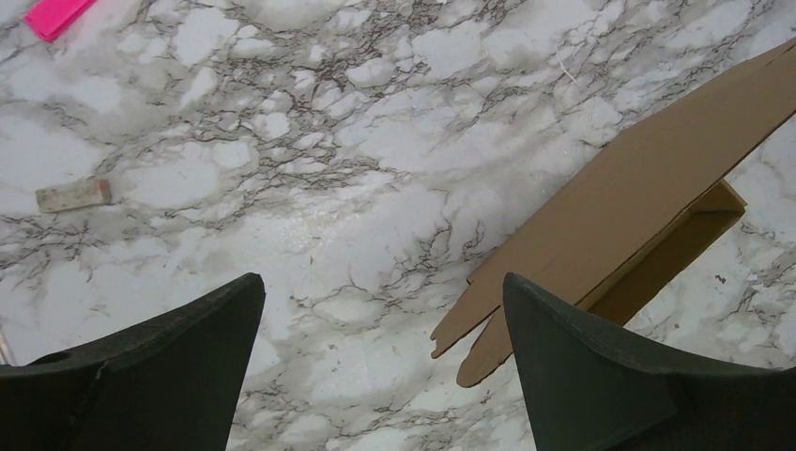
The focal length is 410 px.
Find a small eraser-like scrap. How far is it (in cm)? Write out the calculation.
Pixel: (74, 195)
Endpoints: (37, 200), (109, 189)
Size in pixels = sqrt((109 - 37)**2 + (200 - 189)**2) = 73 px
Physical size ~ 5.8 cm
Distance from the camera = focal length * physical size / size in pixels = 410 * 5.8 / 73 = 32.6 cm
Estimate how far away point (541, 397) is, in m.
0.111
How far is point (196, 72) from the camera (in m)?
0.340
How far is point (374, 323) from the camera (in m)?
0.344
